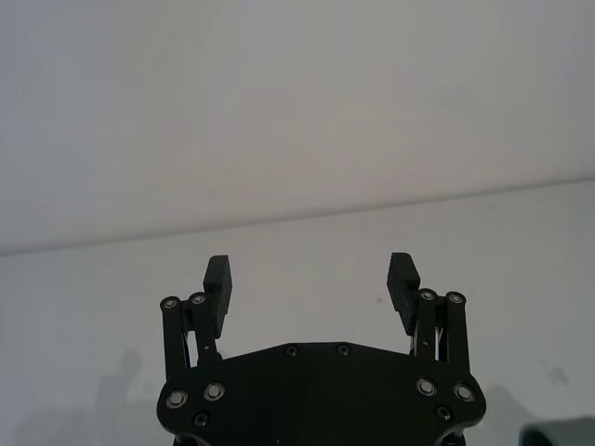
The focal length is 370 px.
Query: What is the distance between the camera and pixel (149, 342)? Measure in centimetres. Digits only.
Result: 40.0
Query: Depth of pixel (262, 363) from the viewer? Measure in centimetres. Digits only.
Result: 12.8
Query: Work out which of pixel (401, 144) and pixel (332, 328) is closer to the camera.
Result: pixel (332, 328)
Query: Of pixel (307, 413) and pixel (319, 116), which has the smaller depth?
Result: pixel (307, 413)
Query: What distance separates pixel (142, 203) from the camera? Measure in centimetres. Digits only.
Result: 49.6
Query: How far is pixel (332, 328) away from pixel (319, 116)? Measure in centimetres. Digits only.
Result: 25.0
